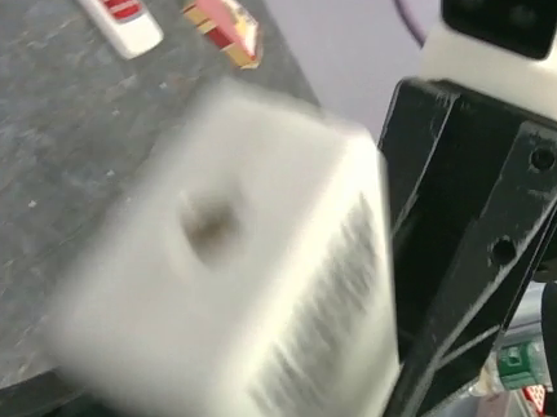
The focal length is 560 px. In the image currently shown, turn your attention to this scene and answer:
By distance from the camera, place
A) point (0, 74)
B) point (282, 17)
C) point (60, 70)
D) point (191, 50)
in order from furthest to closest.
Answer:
point (282, 17) → point (191, 50) → point (60, 70) → point (0, 74)

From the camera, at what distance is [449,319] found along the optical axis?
0.162 m

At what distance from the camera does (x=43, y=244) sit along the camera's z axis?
1.331 ft

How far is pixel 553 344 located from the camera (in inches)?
4.85

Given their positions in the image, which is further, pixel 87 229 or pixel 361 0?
pixel 361 0

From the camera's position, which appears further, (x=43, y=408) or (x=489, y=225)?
(x=489, y=225)

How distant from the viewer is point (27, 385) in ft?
0.289

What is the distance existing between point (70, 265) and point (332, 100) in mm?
501

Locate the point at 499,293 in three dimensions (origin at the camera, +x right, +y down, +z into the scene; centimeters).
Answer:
(7.9, 3.1, 19.0)

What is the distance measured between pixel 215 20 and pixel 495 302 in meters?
0.511

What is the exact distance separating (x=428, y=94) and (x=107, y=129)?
0.350 metres

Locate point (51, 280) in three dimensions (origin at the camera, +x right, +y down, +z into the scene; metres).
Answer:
(-0.145, 0.048, 0.401)

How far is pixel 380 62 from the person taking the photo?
30.44 inches

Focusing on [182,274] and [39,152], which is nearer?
[182,274]

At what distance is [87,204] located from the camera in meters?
0.442

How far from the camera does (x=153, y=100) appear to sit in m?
0.536

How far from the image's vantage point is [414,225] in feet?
0.672

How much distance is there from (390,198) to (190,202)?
0.138 m

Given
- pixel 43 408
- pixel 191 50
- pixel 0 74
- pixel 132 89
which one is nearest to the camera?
pixel 43 408

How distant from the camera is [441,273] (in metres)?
0.202

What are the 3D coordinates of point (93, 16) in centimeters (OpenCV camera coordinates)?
(-14.9, -16.0, 50.7)

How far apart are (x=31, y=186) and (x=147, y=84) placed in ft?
0.536

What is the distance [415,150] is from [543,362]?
0.763 m
